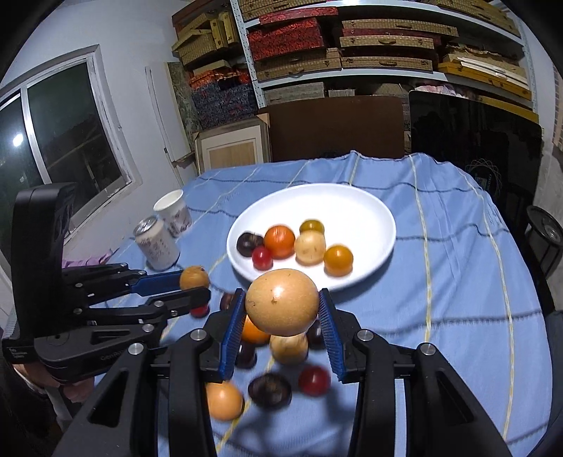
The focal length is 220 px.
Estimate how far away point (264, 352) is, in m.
0.216
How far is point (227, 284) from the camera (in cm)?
30.3
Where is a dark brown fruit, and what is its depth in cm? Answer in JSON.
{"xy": [270, 389], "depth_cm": 16.4}
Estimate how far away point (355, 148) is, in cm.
115.3
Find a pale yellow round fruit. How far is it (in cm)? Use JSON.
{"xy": [282, 298], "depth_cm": 10.2}
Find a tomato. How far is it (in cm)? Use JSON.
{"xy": [339, 259], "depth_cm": 25.3}
